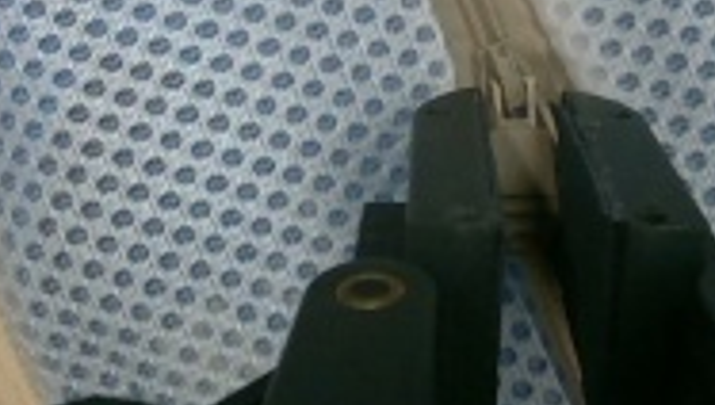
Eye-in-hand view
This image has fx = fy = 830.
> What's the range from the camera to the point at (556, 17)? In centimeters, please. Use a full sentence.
The distance between the lens and the point at (556, 17) is 10.6 centimeters.
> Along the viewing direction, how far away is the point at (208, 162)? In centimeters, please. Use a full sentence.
The depth of the point at (208, 162) is 10.2 centimeters.
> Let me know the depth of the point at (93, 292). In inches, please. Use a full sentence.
The distance between the lens and the point at (93, 292) is 4.0 inches.
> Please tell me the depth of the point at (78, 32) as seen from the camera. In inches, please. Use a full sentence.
The point at (78, 32) lies at roughly 4.0 inches from the camera.
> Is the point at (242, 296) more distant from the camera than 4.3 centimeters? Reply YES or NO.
YES.
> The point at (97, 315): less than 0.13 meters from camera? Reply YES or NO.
YES.
